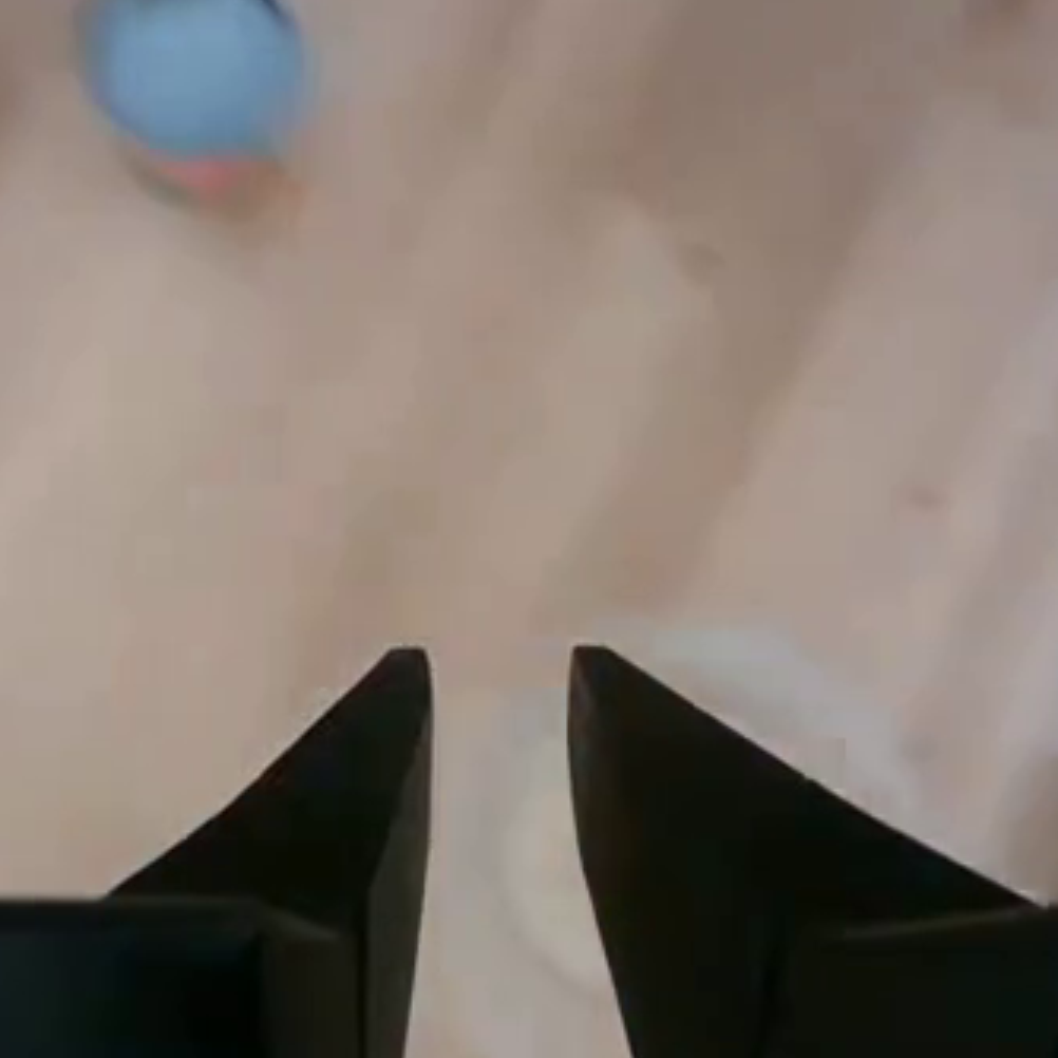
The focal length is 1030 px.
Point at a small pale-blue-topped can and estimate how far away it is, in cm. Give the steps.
Location: (188, 26)
Edge pixels: (114, 121), (286, 3)
Size in the image = √((286 - 114)² + (121 - 3)²) = 209 px
Physical size ≈ 6.2 cm
Depth = focal length · physical size / size in the image = 1030 · 6.2 / 209 = 30.6 cm
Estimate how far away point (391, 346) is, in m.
0.35
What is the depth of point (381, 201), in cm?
35.6
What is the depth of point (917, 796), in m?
0.37
